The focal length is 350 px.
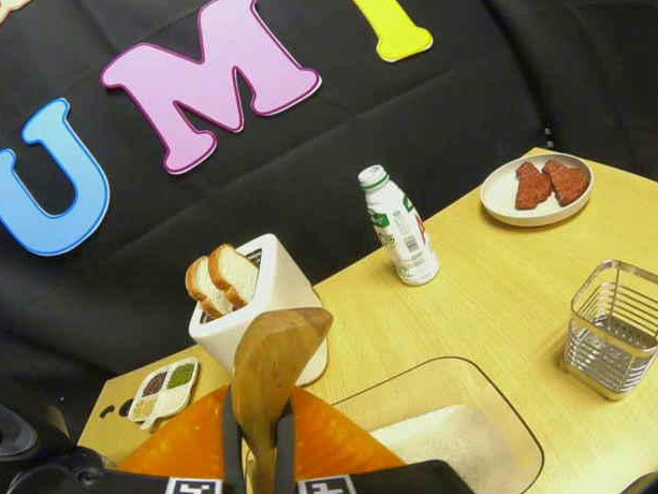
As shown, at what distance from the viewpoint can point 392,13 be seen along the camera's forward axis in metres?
0.606

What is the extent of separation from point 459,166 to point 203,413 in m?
0.800

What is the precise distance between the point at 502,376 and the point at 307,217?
0.507m

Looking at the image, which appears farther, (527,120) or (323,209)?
(527,120)

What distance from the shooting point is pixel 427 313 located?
0.458 m

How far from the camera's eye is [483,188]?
0.576 meters

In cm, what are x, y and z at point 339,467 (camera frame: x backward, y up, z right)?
(-8.1, -7.1, 0.7)

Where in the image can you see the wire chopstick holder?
[620, 327]

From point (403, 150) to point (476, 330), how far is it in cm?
47.3

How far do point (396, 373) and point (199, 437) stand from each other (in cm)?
34.0

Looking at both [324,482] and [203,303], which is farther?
[203,303]

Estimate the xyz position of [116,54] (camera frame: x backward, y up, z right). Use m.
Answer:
(-0.486, 0.439, -0.398)

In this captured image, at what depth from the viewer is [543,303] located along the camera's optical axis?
35.7cm

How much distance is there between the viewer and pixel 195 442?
0.285ft

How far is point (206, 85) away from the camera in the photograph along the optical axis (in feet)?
1.848

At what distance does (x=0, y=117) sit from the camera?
434 mm

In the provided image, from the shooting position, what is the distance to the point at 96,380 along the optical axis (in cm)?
61.7
